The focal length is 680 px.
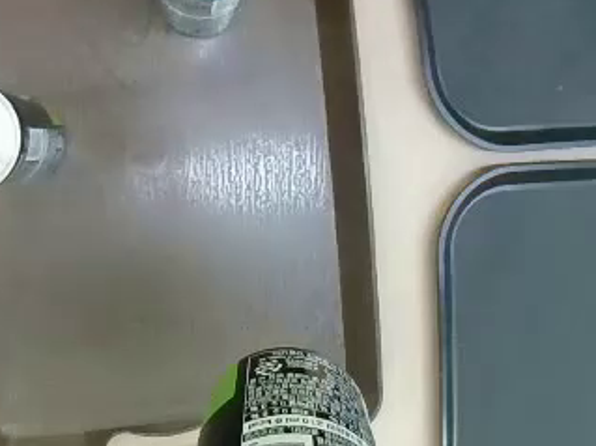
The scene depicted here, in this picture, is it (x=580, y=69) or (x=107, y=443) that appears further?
(x=580, y=69)

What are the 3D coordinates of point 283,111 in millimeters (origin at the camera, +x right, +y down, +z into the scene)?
(-9, -71, 424)

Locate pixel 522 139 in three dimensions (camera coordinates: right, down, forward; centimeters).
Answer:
(15.7, -6.1, 45.7)

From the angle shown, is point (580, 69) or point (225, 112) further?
point (580, 69)

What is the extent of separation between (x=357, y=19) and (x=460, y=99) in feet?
0.285

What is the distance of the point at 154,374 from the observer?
42.7cm

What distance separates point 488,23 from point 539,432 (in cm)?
30.6

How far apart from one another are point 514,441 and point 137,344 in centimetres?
29.2

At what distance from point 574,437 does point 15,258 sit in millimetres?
437

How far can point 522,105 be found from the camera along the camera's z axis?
45.4 centimetres

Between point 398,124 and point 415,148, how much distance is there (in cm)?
2.0

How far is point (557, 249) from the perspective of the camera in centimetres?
47.0

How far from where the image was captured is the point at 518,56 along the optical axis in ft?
1.477

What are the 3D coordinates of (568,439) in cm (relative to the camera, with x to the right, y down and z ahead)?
(21.9, 16.6, 49.1)

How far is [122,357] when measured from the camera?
1.386ft

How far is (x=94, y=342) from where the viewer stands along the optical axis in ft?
1.372

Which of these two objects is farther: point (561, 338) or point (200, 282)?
point (561, 338)

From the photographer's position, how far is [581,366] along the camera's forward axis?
485 mm

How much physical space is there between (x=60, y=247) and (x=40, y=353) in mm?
72

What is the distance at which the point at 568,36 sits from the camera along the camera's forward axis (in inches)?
17.93

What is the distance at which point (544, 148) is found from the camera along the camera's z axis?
45.8 centimetres
